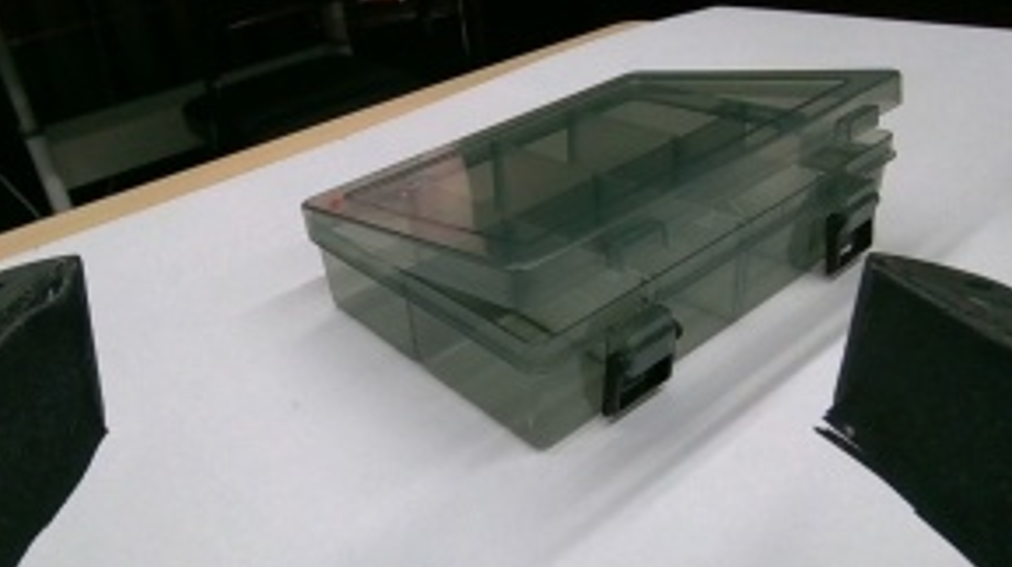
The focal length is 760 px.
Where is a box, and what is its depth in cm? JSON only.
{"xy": [544, 253], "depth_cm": 20.5}
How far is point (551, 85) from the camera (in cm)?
54.3
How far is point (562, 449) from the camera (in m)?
0.232
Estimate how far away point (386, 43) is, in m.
1.848
